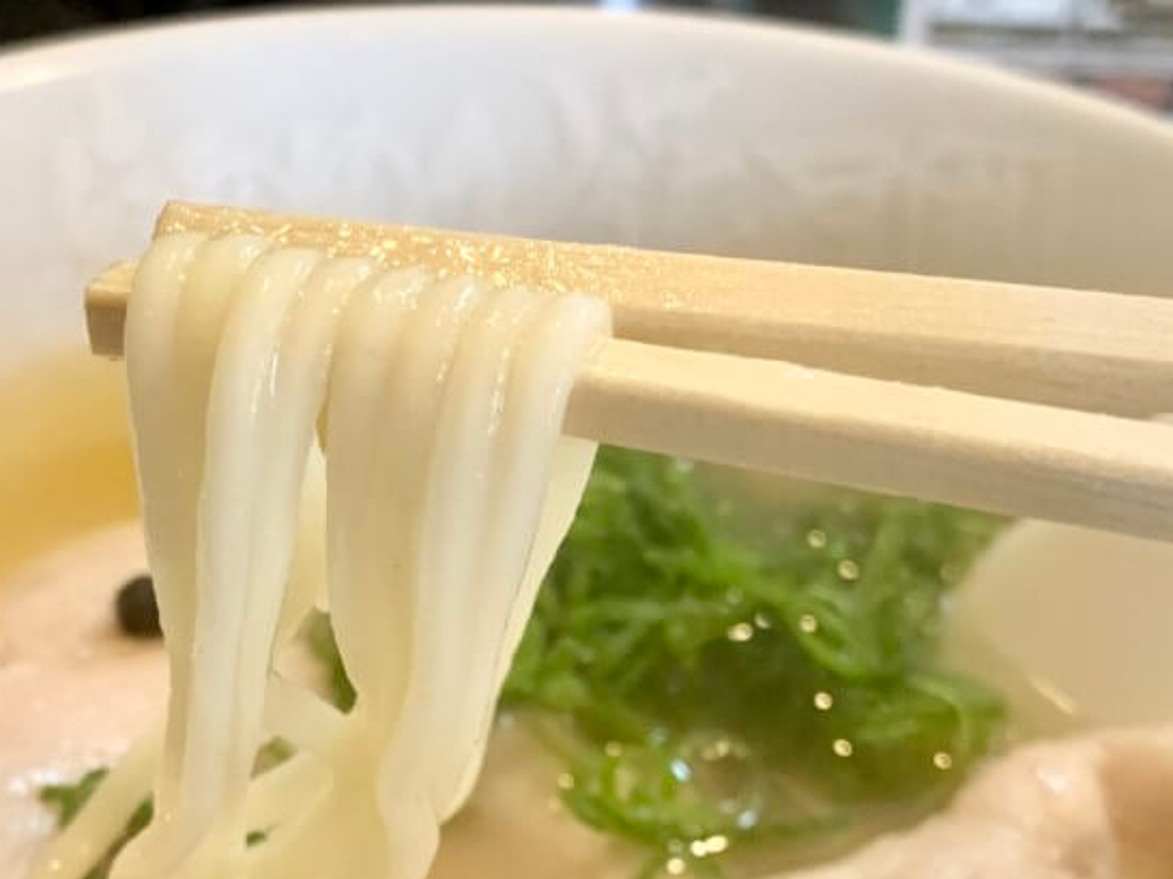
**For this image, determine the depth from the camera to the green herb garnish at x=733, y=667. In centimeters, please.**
23.6 centimeters.

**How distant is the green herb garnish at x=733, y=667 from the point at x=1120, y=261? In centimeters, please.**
6.0 centimeters.

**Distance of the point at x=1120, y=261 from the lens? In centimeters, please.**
25.3 centimeters.

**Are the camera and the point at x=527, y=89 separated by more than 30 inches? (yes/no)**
No.

